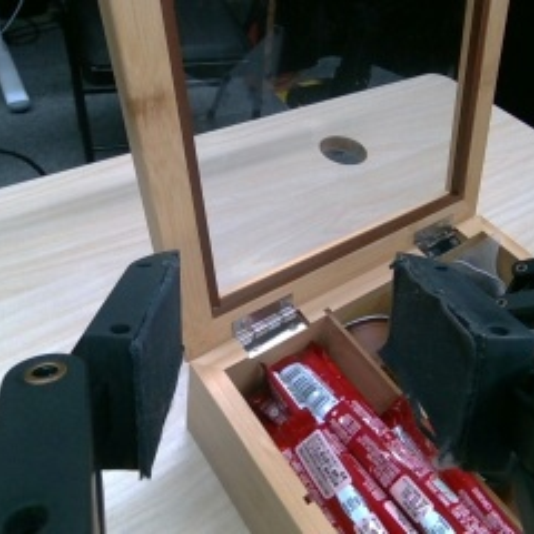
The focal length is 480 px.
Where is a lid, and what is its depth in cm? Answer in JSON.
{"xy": [288, 199], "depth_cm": 24.1}
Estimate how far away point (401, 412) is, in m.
0.23
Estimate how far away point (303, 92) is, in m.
0.22
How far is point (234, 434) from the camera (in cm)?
21.5
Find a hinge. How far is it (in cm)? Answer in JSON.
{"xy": [265, 328], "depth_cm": 25.0}
